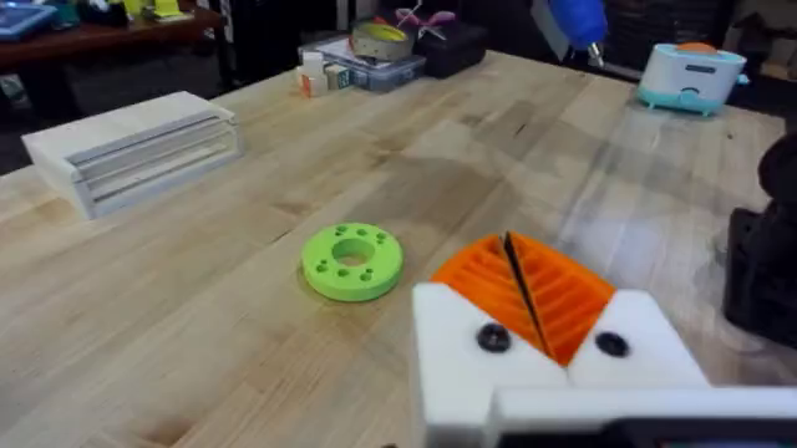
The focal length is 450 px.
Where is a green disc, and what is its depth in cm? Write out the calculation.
Location: (353, 255)
Edge pixels: (303, 261), (402, 261)
Span in the image = 402 - 303 = 99 px
True span ≈ 8.6 cm
Depth = focal length * true span / span in the image = 450 * 8.6 / 99 = 39.1 cm
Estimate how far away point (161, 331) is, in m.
0.345
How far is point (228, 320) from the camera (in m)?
0.357
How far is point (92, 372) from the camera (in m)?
0.314
